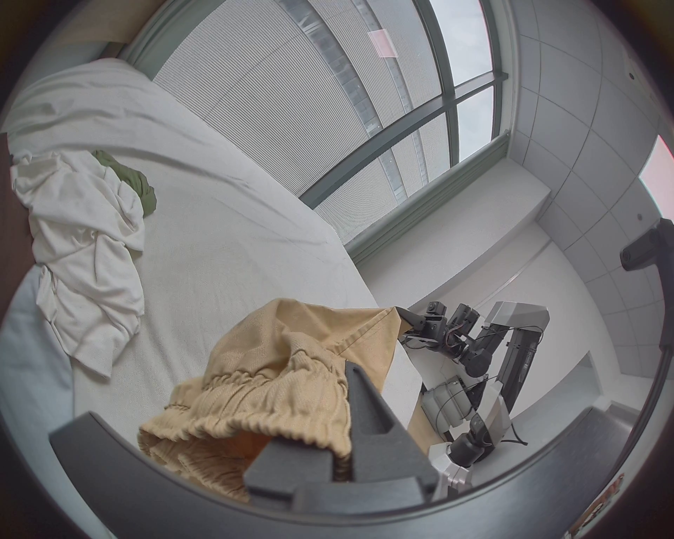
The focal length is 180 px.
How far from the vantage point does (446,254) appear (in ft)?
6.195

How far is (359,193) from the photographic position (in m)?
1.581

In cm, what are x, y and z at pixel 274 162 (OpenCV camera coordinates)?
(-42.9, -75.0, 112.7)

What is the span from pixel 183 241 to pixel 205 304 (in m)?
0.127

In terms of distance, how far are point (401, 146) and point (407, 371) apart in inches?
66.41

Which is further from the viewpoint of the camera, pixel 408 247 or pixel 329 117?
pixel 408 247

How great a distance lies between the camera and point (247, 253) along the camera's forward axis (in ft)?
1.337

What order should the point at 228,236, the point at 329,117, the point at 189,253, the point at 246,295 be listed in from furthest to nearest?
1. the point at 329,117
2. the point at 228,236
3. the point at 246,295
4. the point at 189,253

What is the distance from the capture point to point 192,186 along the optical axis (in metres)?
0.350

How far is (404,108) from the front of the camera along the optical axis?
1.128 metres

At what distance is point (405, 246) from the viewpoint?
210.9cm

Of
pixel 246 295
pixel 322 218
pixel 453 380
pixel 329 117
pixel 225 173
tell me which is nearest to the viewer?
pixel 246 295

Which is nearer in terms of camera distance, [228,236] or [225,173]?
[228,236]

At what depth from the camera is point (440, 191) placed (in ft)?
5.902

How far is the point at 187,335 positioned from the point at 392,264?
2.136m

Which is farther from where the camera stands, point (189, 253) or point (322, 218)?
point (322, 218)

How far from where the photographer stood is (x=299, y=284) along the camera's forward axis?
0.531m

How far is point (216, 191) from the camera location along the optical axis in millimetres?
431

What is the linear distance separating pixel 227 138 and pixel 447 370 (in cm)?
341.8

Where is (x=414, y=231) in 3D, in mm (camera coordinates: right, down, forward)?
(960, -473, 2096)

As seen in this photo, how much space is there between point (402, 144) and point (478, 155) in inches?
44.90

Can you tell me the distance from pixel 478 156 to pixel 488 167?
0.371 metres

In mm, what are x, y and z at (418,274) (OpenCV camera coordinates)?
(946, 50, 1983)
